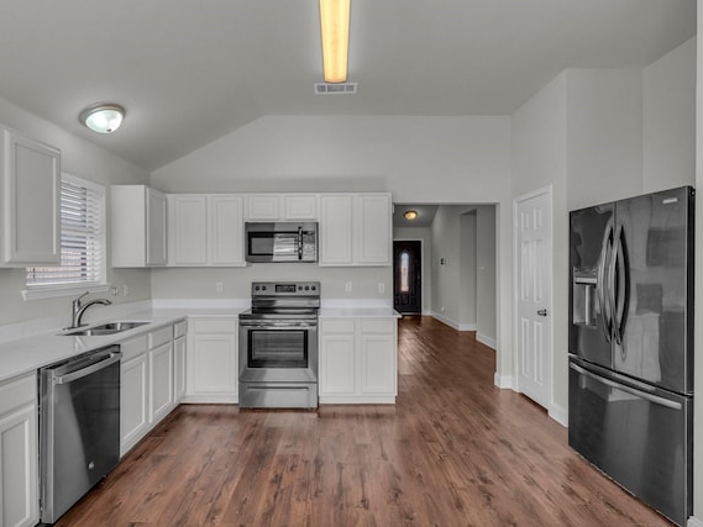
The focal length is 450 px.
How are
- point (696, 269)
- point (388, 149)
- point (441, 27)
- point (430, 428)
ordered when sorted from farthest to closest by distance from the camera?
1. point (388, 149)
2. point (430, 428)
3. point (441, 27)
4. point (696, 269)

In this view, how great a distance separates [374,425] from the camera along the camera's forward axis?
3.81 meters

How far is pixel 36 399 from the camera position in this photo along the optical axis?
2139mm

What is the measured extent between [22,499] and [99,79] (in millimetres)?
2552

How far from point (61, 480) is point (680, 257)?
341cm

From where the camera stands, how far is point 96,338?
2.86m

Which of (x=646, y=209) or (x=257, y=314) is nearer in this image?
(x=646, y=209)

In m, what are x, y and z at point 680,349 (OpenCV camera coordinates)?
(1.69, 0.45, 2.37)

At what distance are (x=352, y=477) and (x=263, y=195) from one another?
9.32ft

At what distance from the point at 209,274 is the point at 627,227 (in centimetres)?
392

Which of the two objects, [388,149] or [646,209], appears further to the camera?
[388,149]

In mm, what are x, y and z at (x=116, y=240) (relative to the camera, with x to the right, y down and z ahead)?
(-2168, -217, 4028)

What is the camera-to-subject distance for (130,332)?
3114 millimetres

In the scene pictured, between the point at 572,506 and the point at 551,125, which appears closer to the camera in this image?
the point at 572,506

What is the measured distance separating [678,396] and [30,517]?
3320mm

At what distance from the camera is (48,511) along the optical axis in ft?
7.24

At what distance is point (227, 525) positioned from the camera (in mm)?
2346

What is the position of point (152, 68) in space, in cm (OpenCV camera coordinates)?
(-140, -138, 309)

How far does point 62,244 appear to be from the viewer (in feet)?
11.0

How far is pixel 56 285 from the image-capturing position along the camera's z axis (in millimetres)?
3240

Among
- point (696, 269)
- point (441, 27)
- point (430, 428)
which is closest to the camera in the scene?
point (696, 269)

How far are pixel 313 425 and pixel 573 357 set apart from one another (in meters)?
2.12

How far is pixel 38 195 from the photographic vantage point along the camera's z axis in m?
2.53
